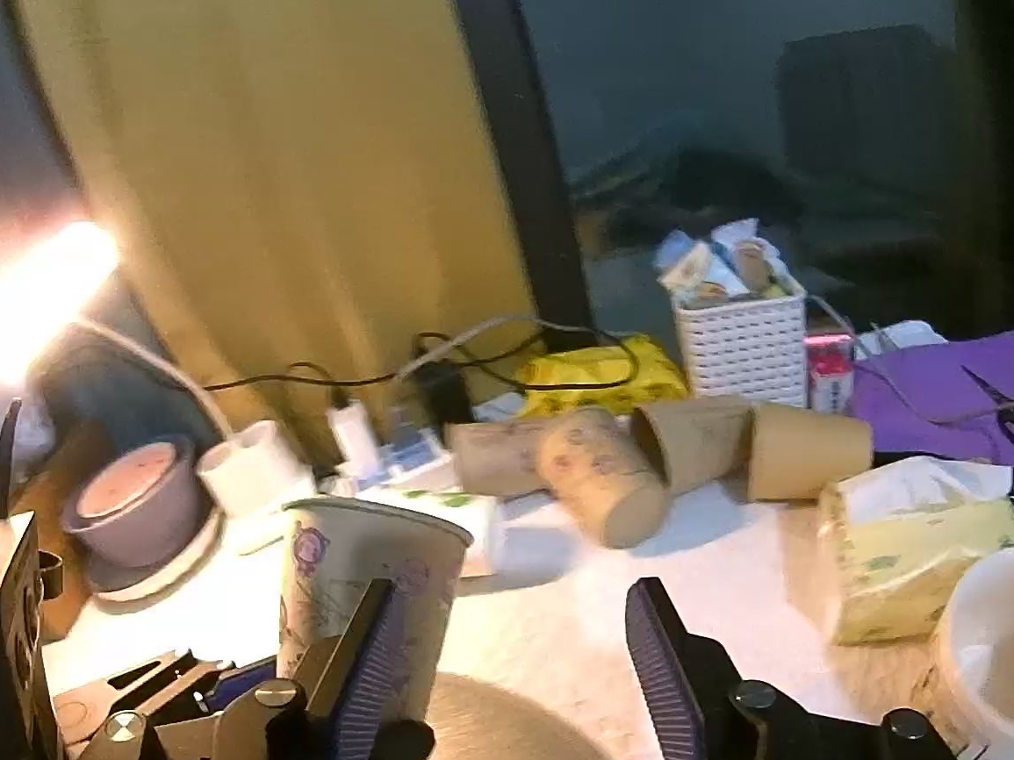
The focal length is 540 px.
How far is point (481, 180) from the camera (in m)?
0.379
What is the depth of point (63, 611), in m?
0.387
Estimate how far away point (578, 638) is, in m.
0.304
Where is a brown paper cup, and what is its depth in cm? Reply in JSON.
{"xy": [592, 465], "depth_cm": 34.7}
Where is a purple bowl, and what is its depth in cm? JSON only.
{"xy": [138, 512], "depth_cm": 39.3}
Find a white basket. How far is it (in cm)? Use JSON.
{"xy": [738, 347], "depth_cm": 37.8}
